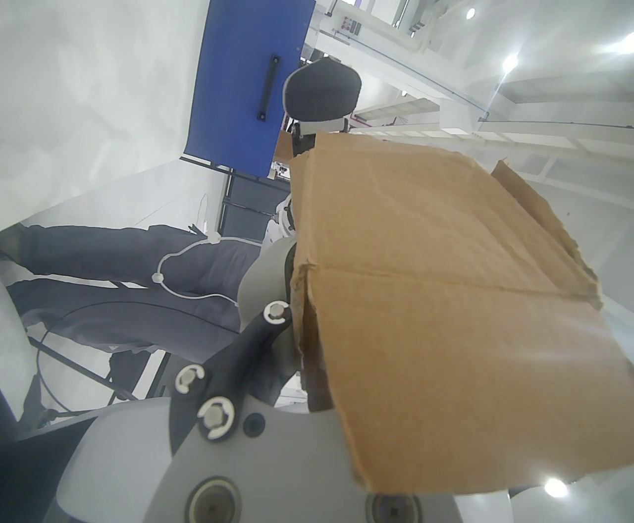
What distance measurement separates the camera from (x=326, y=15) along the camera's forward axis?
4.211 metres

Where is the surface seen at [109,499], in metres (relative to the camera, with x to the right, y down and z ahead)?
(-0.243, 0.291, 0.254)

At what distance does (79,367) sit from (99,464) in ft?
3.055

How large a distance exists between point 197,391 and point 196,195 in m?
3.316

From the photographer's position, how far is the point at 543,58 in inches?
133.58

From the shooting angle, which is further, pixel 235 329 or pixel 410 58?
pixel 410 58

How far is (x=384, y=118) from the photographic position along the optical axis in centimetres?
690.4

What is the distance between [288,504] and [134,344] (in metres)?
0.865

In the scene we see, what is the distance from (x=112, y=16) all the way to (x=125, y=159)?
6.15 inches

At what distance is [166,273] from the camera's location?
0.759 m

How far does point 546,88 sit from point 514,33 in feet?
3.649

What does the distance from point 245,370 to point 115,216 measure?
173.1cm

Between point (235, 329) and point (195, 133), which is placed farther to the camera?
point (235, 329)

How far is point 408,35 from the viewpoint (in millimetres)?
4315

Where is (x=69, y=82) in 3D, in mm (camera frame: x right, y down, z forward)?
(-209, -157, 184)

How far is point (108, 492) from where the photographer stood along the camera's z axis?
259 millimetres

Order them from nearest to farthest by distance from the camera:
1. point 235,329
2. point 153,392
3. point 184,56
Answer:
point 184,56 → point 235,329 → point 153,392

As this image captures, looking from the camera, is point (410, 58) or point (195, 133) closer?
point (195, 133)

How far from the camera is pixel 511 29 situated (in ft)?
11.939

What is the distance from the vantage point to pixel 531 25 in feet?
10.810

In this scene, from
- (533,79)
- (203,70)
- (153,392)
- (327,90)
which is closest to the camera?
(327,90)

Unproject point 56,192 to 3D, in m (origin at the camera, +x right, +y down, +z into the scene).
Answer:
(-0.239, -0.066, 0.209)

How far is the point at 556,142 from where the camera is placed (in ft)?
12.304
